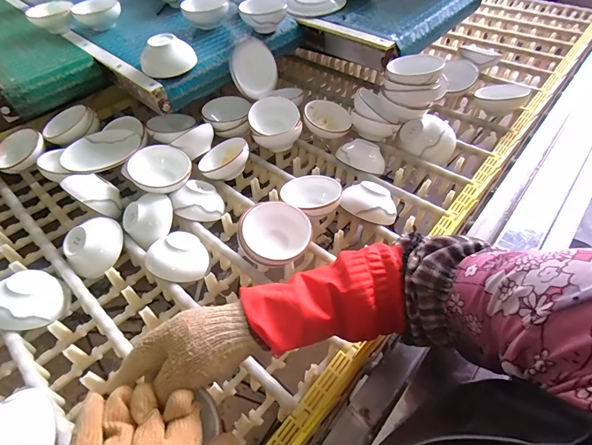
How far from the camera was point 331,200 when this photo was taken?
1.952 feet

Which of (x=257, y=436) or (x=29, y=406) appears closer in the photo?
(x=29, y=406)

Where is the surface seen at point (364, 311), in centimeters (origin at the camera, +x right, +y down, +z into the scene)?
(7.1, 9.3, 33.7)

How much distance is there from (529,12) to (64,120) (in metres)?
1.379

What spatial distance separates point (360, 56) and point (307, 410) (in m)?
0.691

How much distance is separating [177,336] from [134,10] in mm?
955

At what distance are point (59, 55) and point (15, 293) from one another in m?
0.569

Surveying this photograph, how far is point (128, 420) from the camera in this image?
0.317 m

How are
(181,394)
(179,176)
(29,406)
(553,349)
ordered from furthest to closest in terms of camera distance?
(179,176) > (29,406) > (181,394) > (553,349)

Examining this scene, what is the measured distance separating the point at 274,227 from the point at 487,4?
1.198 m

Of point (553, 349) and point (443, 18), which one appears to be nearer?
point (553, 349)

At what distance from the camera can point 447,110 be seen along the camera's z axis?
0.757 meters

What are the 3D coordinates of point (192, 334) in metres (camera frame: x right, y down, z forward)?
(-0.104, 0.112, 0.324)

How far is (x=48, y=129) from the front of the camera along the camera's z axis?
0.707 meters

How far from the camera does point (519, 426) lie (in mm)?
186

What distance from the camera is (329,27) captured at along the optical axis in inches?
28.91

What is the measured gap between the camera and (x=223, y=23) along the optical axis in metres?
0.782

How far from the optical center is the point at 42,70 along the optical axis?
70.4 cm

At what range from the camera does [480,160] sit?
2.210ft

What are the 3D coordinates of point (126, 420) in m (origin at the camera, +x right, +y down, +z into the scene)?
(-0.166, 0.193, 0.316)

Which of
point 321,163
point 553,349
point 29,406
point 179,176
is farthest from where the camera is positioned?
point 321,163

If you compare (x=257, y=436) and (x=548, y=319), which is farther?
(x=257, y=436)

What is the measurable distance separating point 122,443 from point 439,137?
688 millimetres
